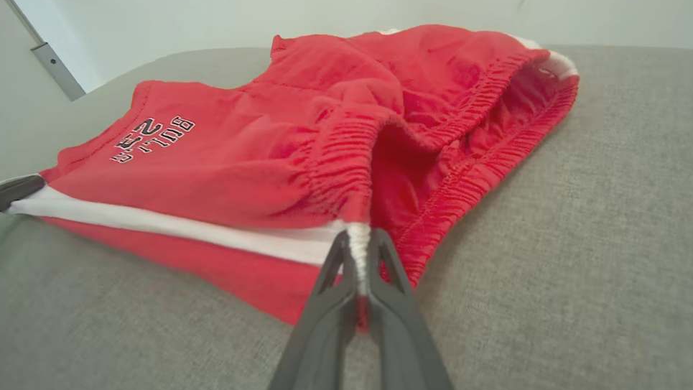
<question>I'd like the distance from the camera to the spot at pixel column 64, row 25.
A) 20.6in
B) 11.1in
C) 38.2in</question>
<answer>C</answer>
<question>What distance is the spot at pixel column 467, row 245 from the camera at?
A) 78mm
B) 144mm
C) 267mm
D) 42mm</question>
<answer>B</answer>
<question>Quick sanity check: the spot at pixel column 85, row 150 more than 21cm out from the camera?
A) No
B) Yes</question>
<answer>B</answer>
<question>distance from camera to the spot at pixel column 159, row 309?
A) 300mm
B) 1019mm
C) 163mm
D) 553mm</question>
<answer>C</answer>
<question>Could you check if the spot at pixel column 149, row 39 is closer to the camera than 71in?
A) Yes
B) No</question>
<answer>A</answer>
